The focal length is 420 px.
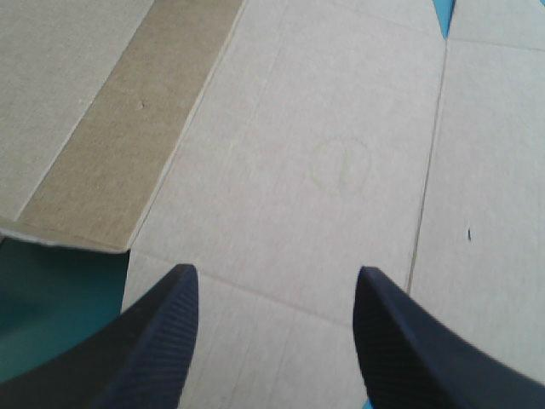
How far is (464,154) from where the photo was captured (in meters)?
0.337

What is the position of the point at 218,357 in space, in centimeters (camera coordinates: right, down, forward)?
(-3.3, 10.7, 26.3)

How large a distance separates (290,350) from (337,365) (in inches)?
1.17

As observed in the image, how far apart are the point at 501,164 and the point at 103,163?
0.310 metres

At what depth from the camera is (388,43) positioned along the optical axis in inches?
15.61

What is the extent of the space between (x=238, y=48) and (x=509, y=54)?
0.249 metres

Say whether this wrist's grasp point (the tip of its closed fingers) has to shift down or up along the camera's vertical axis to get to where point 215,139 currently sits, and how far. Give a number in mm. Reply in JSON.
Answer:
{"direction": "up", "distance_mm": 69}

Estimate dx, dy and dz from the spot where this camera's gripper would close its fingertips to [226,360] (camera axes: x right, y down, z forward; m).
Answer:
(-0.029, 0.077, 0.139)

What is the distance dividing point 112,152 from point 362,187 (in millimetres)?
196

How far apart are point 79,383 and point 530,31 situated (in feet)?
1.547

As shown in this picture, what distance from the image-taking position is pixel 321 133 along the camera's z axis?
1.137ft

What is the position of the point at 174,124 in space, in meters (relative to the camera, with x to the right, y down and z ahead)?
(-0.080, -0.049, 0.348)

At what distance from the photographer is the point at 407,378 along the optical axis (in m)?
0.081

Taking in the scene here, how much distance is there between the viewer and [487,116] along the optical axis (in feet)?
1.166

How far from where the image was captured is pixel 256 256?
11.58 inches

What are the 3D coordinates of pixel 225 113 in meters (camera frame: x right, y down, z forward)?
(-0.039, -0.060, 0.355)

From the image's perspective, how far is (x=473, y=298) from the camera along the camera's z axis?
28.2 cm

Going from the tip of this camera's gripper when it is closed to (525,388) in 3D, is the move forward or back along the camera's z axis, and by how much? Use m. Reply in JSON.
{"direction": "back", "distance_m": 0.057}

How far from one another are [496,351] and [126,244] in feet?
0.827

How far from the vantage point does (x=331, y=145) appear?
341mm

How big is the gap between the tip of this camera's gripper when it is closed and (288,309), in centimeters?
16.2

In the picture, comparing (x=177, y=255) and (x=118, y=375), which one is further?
(x=177, y=255)

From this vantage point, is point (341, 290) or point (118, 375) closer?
point (118, 375)

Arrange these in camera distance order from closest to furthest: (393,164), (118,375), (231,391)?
(118,375) → (231,391) → (393,164)

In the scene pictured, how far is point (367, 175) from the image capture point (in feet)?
1.074

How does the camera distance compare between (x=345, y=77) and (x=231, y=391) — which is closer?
(x=231, y=391)

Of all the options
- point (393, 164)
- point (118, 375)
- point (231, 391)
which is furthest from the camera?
point (393, 164)
